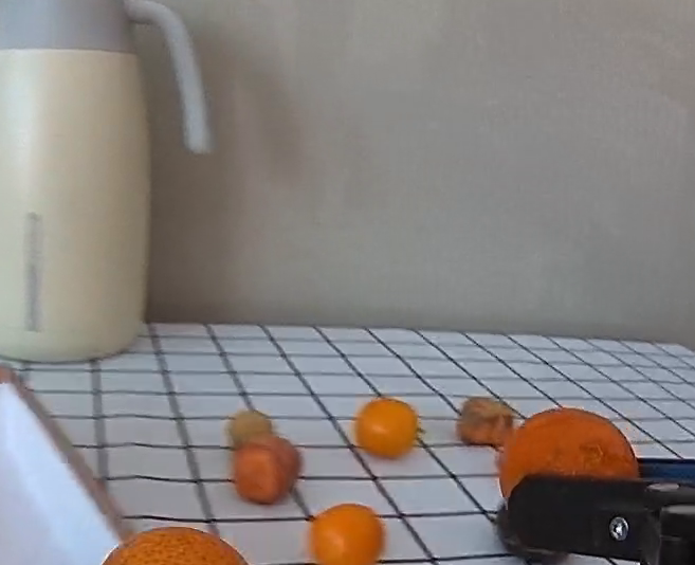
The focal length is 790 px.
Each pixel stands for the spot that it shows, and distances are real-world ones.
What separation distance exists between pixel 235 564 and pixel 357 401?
391 mm

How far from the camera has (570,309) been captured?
0.798m

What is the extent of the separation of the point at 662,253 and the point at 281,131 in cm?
43.8

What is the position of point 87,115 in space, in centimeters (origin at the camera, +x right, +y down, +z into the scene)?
(-16.4, -11.3, 49.3)

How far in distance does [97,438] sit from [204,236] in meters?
0.284

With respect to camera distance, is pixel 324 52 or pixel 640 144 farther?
pixel 640 144

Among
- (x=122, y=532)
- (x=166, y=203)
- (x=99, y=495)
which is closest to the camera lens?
(x=122, y=532)

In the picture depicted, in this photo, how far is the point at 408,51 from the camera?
69.1 cm

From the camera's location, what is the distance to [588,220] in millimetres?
784

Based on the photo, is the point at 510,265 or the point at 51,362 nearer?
the point at 51,362

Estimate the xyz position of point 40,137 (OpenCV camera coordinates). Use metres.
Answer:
(-0.192, -0.099, 0.480)

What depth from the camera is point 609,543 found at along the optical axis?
157 millimetres

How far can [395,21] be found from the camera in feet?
2.236

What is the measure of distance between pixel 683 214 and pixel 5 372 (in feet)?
2.368

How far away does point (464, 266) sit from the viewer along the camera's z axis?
0.748m

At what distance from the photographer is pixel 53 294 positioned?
494 mm

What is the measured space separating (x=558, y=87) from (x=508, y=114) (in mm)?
65

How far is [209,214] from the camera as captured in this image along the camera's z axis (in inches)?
26.06

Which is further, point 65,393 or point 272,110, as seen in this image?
point 272,110

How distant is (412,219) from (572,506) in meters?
0.558

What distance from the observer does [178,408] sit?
18.20 inches

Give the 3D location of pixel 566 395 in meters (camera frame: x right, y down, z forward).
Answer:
(0.171, 0.081, 0.595)

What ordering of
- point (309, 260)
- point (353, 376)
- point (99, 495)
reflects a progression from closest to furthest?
1. point (99, 495)
2. point (353, 376)
3. point (309, 260)
